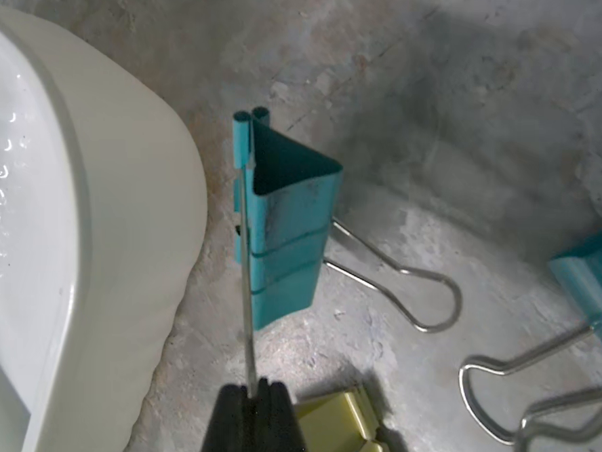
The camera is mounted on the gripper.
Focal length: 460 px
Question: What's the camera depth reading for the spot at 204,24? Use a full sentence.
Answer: In this image, the depth of the spot at 204,24 is roughly 153 millimeters.

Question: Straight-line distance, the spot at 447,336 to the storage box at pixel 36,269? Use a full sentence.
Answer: In the real scene, the spot at 447,336 and the storage box at pixel 36,269 are separated by 184 millimeters, point to point.

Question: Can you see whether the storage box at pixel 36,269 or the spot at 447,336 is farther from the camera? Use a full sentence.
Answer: Comparing the storage box at pixel 36,269 with the spot at 447,336, the object at greater depth is the storage box at pixel 36,269.

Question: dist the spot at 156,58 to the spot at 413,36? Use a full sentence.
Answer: The spot at 413,36 lies at a distance from the spot at 156,58 of about 94 millimeters.

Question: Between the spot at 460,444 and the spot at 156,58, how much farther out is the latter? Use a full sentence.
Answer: Along the optical axis, the spot at 156,58 is offset behind the spot at 460,444 by 41 millimeters.

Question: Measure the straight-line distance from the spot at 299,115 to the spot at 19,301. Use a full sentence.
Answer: A string stretched from the spot at 299,115 to the spot at 19,301 would measure 177 millimeters.

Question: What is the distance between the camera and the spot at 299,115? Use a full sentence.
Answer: Seen from the camera, the spot at 299,115 lies at a depth of 138 millimeters.

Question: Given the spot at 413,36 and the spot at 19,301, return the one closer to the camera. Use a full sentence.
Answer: When the spot at 413,36 and the spot at 19,301 are compared by distance to the camera, the closer is the spot at 413,36.

